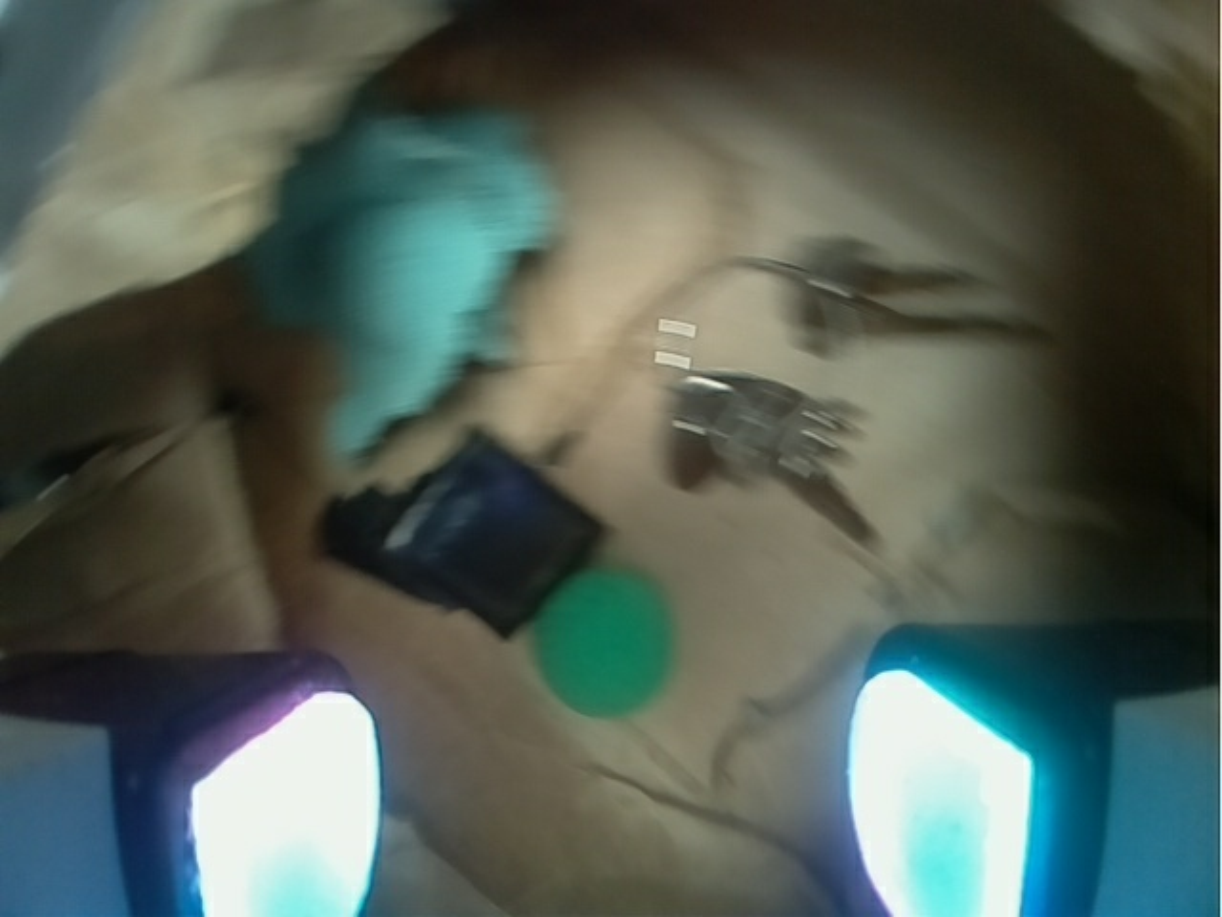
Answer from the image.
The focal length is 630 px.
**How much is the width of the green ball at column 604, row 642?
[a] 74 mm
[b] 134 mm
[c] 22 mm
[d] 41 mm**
[d] 41 mm

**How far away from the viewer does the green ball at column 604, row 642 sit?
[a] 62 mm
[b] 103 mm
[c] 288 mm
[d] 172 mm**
[d] 172 mm

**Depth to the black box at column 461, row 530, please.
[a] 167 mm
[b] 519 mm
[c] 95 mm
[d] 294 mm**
[a] 167 mm

